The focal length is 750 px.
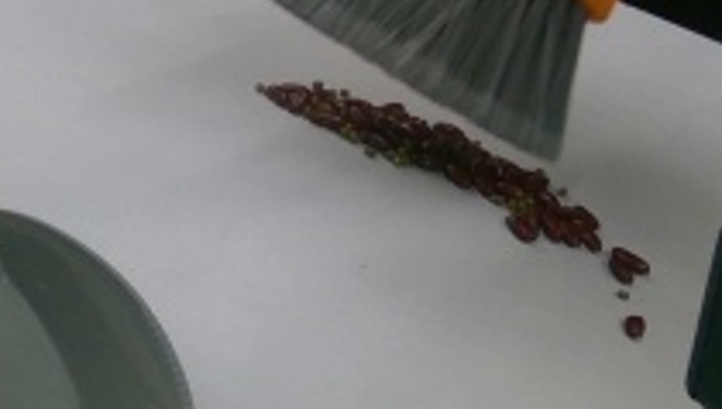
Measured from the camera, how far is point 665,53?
1.803 feet

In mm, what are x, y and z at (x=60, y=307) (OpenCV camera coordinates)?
(-88, 30, 208)

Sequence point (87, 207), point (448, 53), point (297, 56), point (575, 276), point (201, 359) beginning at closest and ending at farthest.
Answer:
point (201, 359)
point (87, 207)
point (448, 53)
point (575, 276)
point (297, 56)

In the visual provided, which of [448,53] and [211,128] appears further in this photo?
[211,128]

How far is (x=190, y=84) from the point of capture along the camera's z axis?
13.93 inches

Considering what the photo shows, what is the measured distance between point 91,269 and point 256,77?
7.51 inches

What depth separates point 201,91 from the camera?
351 millimetres

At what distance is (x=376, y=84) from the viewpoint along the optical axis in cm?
40.4

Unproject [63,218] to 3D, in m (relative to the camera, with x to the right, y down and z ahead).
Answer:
(-0.107, 0.005, 0.257)

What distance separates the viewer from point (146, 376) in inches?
7.28

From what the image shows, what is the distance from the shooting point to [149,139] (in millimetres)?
309

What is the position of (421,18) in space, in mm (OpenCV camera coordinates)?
(21, -69, 289)

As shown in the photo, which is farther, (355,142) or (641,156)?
(641,156)

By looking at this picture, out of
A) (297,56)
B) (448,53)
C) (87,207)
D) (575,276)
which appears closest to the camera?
(87,207)

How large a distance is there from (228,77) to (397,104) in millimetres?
86

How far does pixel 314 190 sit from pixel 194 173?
0.050 m

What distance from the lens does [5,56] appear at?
1.080ft

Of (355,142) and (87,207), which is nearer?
(87,207)

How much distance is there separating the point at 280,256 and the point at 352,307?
3.3cm

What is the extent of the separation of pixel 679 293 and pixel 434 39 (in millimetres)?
147

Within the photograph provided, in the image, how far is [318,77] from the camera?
39.4 cm

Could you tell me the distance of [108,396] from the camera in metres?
0.190

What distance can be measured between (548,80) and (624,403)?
124mm
